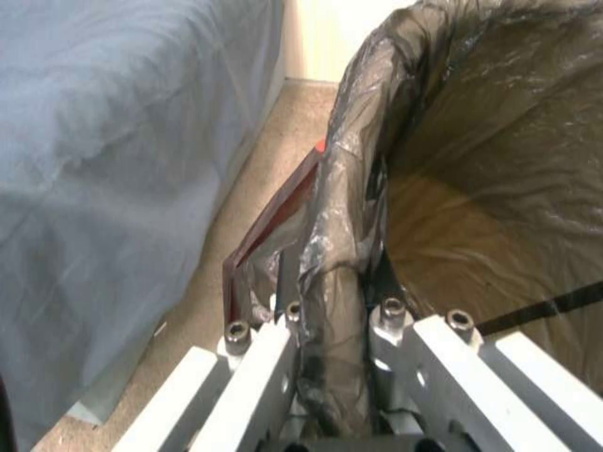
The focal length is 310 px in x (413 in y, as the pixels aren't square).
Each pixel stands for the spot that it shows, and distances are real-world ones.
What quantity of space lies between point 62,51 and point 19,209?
7.18 inches

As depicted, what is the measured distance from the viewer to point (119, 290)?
290 mm

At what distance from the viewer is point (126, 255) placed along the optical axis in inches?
11.67

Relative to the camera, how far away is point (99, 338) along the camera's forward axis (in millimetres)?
280

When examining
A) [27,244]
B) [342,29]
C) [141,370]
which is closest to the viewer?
[27,244]

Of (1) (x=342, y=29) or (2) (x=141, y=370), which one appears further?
(1) (x=342, y=29)

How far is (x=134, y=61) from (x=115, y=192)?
0.117 meters

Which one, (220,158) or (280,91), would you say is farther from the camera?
(280,91)

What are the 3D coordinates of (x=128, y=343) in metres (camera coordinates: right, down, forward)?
(-0.172, 0.085, 0.308)

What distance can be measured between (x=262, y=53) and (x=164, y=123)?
1.023ft

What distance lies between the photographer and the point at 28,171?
23.4cm

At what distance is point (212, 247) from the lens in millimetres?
575

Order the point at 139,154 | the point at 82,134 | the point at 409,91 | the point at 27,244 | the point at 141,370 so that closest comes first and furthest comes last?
the point at 409,91 < the point at 27,244 < the point at 82,134 < the point at 139,154 < the point at 141,370

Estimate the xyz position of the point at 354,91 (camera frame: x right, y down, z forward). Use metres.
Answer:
(0.024, -0.044, 0.130)

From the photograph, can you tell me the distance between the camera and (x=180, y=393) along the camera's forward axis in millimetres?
78

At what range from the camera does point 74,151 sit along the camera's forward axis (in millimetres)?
261

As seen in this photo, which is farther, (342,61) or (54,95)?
(342,61)

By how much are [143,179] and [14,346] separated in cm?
15.0

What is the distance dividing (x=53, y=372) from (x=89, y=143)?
150 millimetres

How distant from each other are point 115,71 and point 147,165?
0.254 ft

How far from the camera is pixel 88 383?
0.282 meters

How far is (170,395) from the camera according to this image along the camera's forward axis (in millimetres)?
77

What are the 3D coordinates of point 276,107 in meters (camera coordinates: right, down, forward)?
(-0.063, -0.256, 0.844)
